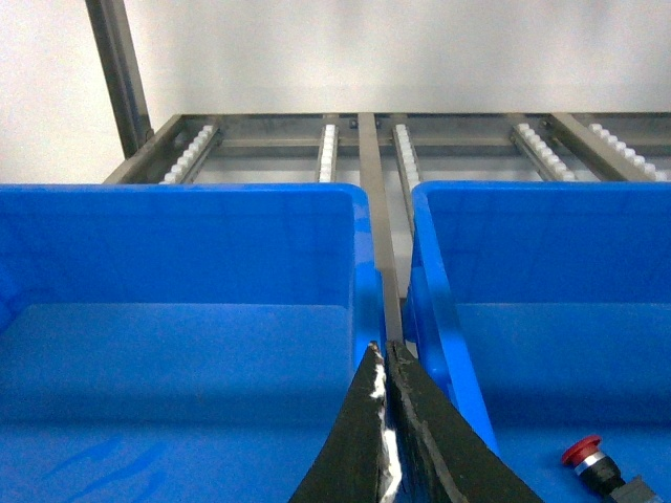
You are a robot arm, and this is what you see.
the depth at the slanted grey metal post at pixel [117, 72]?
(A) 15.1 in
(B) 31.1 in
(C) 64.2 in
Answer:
(B) 31.1 in
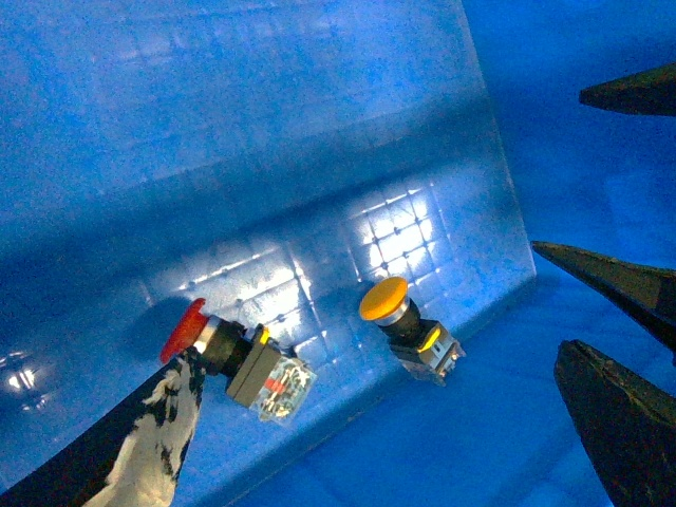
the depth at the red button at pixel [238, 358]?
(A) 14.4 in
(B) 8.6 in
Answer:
(B) 8.6 in
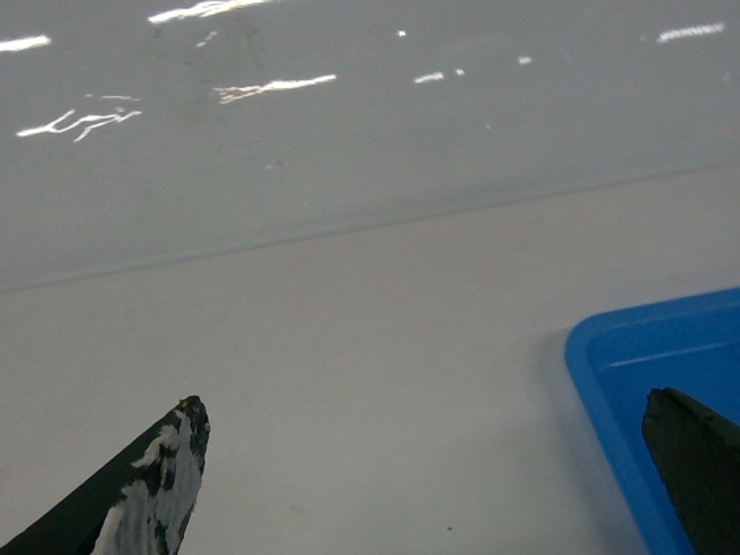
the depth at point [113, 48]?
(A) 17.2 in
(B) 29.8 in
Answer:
(A) 17.2 in
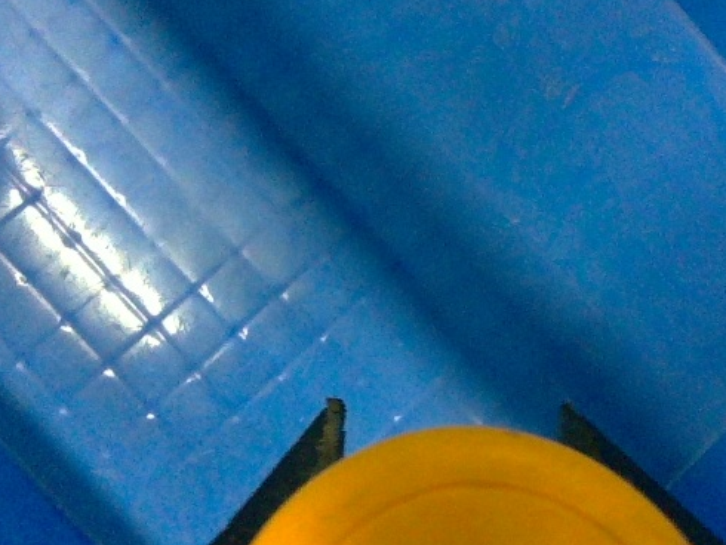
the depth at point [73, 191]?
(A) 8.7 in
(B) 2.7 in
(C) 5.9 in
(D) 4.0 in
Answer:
(A) 8.7 in
